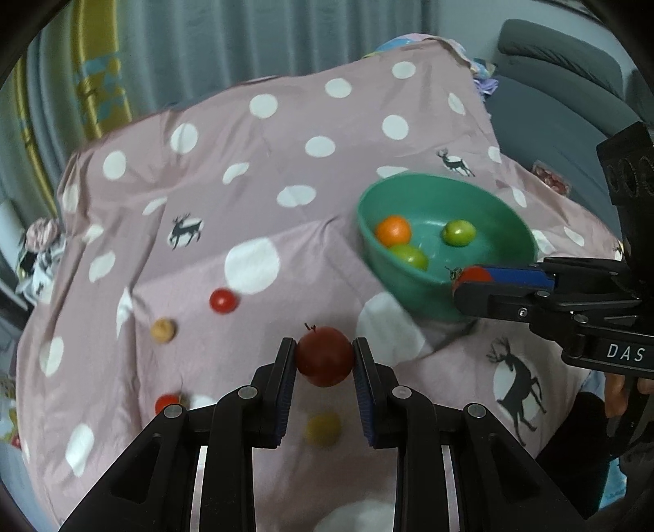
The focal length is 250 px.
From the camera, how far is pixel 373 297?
0.23 meters

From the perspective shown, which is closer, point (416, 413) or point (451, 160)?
point (416, 413)

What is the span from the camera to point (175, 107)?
1.383ft

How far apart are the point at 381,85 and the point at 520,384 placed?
700 millimetres

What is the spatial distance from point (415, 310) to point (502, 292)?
0.13 metres

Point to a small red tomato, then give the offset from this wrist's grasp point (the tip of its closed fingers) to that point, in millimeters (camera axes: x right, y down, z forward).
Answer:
(223, 301), offset (-108, -11, 122)

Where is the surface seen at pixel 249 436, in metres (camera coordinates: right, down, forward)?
(-0.023, 0.048, 0.064)

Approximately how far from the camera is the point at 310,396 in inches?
7.81

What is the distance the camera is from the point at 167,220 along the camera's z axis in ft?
1.31

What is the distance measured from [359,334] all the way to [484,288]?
0.14m

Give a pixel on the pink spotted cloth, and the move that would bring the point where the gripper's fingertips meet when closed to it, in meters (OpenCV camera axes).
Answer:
(245, 184), offset (-0.154, -0.219, 0.319)

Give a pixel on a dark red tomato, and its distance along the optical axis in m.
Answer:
(325, 357), 0.104 m

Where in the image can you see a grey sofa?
[564,82]

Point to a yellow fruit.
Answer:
(323, 428)

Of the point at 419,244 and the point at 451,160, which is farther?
the point at 451,160

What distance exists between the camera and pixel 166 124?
1.332 ft

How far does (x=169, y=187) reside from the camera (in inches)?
18.92

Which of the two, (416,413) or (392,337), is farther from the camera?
(392,337)

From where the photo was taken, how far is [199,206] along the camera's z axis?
0.42 m

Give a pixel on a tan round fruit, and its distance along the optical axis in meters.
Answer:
(162,330), 0.226 meters

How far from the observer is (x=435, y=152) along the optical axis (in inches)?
20.60

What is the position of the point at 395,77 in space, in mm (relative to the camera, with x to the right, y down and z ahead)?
(190, -542, 496)

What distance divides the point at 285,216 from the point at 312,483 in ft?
1.13
